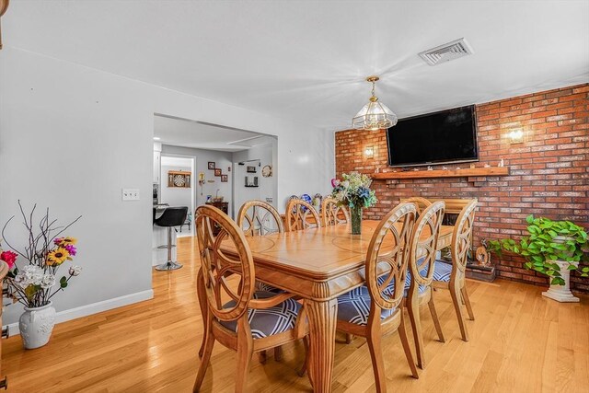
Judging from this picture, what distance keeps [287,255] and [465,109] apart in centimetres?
342

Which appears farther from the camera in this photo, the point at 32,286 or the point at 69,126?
the point at 69,126

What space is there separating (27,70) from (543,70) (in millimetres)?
4518

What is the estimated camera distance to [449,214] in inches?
153

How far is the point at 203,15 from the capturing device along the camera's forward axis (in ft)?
6.03

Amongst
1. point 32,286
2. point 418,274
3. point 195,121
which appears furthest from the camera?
point 195,121

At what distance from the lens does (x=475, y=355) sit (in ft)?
6.07

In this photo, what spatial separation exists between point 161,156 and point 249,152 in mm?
2069

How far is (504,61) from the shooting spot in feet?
8.20

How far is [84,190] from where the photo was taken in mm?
2500

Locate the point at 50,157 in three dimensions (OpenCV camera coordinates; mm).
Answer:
(-2018, -319, 2332)

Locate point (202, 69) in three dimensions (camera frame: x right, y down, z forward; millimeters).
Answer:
(-855, -1175, 2611)

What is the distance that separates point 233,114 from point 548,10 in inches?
120

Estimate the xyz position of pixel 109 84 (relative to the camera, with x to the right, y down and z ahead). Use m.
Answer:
(-1.72, -1.05, 2.63)

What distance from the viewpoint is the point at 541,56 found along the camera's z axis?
2.42 meters

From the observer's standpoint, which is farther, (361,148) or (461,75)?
(361,148)

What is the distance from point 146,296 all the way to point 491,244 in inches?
154

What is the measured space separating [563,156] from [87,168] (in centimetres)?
477

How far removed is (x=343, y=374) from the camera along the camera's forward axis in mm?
1674

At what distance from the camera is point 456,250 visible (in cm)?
200

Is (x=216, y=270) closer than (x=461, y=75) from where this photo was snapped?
Yes

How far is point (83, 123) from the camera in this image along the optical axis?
2486 mm

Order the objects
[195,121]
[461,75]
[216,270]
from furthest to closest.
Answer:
[195,121]
[461,75]
[216,270]
